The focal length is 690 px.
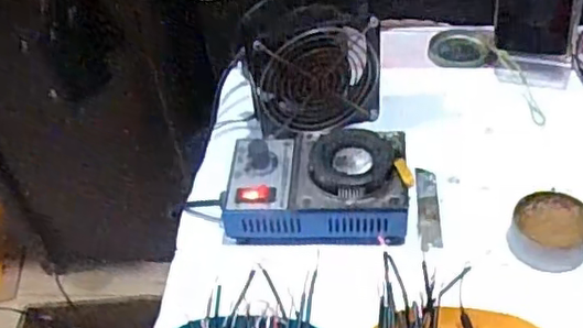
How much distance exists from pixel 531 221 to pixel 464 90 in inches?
7.80

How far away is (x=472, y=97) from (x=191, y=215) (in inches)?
12.02

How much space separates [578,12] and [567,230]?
0.266 meters

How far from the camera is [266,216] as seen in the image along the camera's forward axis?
0.553 meters

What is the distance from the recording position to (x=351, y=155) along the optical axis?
0.563 m

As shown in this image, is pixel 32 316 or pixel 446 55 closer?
pixel 446 55

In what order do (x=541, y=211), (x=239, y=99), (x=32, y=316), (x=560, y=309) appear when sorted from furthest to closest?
(x=32, y=316) → (x=239, y=99) → (x=541, y=211) → (x=560, y=309)

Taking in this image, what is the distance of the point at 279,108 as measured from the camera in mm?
643

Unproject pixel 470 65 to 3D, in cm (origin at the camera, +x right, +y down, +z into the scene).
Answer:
(18.8, -10.4, 72.2)

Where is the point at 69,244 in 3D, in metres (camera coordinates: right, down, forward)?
(-0.396, 0.145, 1.244)

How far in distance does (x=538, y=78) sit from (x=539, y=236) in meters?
0.223

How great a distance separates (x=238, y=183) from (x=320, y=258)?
0.359ft

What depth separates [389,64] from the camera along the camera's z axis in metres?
0.720

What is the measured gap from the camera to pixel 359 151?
56.4 cm

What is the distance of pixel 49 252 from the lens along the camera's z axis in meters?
1.235

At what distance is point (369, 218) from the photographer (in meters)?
0.546

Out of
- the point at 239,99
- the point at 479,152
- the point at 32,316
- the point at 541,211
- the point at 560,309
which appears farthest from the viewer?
the point at 32,316

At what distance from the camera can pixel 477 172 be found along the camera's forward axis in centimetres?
61.6

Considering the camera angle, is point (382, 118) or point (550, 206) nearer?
point (550, 206)

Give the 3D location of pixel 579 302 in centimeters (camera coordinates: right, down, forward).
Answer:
(19.7, 9.5, 46.0)

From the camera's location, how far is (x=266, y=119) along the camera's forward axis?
0.660 metres

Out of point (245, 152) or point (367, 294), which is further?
point (245, 152)

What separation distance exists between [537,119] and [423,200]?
159 millimetres
